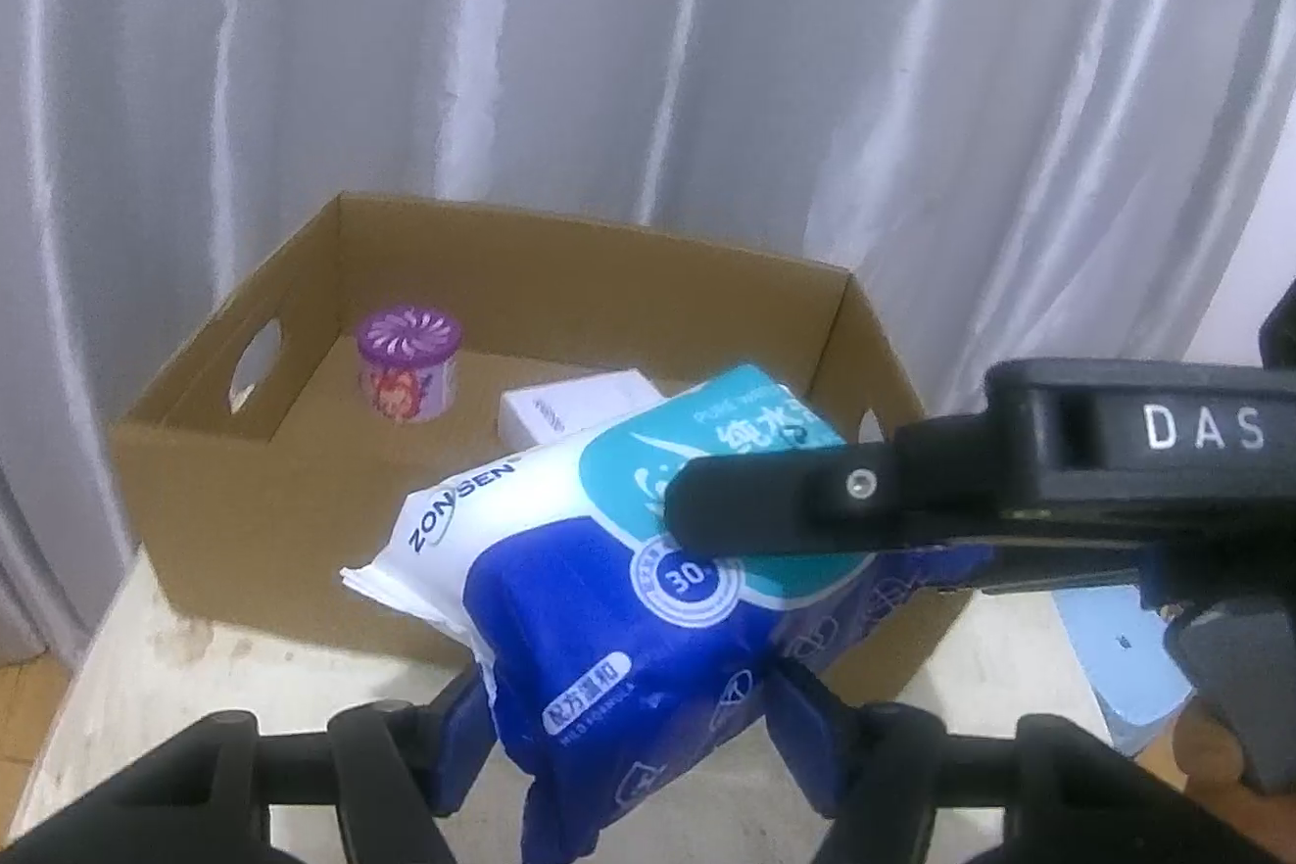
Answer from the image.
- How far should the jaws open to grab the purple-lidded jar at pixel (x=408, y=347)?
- 2.2 inches
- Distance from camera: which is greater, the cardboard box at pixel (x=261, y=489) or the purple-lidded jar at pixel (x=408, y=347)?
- the purple-lidded jar
